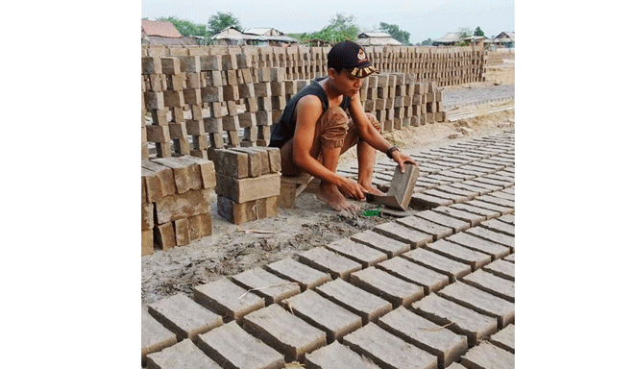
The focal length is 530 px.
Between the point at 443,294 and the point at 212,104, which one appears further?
the point at 212,104

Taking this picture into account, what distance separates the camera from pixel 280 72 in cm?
545

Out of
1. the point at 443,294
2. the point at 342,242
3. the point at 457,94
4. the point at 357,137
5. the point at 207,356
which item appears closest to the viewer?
the point at 207,356

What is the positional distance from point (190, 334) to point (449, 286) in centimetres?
119

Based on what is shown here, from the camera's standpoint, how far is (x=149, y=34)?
100ft

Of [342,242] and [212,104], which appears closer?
[342,242]

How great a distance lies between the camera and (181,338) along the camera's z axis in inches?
81.0

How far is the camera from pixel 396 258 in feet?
9.00

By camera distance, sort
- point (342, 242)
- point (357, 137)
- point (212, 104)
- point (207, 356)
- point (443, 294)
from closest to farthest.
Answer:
1. point (207, 356)
2. point (443, 294)
3. point (342, 242)
4. point (357, 137)
5. point (212, 104)

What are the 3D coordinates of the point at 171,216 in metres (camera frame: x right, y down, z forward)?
(-0.84, 0.18, 3.03)

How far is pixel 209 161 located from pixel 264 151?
440 mm

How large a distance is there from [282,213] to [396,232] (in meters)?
0.96

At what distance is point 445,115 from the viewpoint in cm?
783

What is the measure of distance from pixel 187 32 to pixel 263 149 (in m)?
53.2

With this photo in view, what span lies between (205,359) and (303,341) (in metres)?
0.36

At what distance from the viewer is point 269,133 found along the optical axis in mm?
5486

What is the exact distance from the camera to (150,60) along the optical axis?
178 inches

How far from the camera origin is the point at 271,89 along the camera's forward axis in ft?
17.9

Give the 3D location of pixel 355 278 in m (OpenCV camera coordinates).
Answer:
(0.18, 0.45, 2.53)

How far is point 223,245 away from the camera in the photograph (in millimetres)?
3135

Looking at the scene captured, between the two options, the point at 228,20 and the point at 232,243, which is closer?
the point at 232,243

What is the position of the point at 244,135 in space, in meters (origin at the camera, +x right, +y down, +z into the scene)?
(-0.77, -0.52, 5.55)

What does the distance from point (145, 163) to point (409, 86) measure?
15.4 ft
